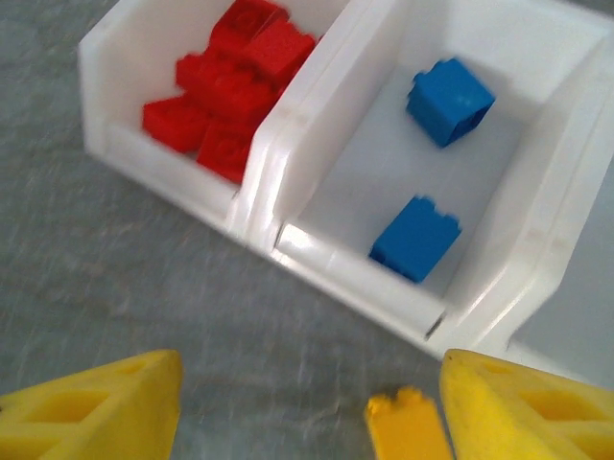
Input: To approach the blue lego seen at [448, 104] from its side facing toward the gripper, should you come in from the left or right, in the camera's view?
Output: Left.
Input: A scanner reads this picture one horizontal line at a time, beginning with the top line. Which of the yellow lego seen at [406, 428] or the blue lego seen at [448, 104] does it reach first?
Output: The blue lego.
